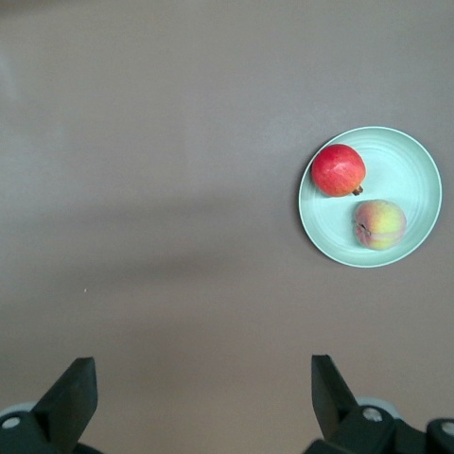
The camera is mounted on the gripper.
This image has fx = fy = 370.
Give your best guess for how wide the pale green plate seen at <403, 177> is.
222 mm
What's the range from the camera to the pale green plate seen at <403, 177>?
586 mm
